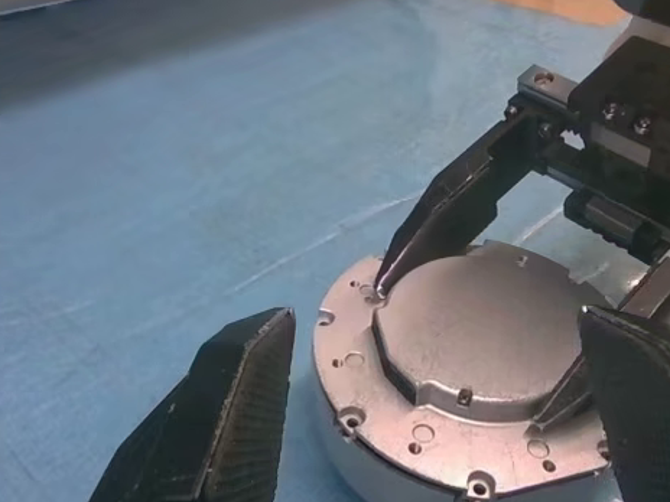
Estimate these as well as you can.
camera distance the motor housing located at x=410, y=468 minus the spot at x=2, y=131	-9.4 inches
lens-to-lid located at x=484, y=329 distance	6.1 inches
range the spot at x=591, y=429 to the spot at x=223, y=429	4.0 inches
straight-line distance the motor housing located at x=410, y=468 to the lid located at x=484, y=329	1.8 inches
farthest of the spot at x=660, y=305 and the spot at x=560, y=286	the spot at x=560, y=286
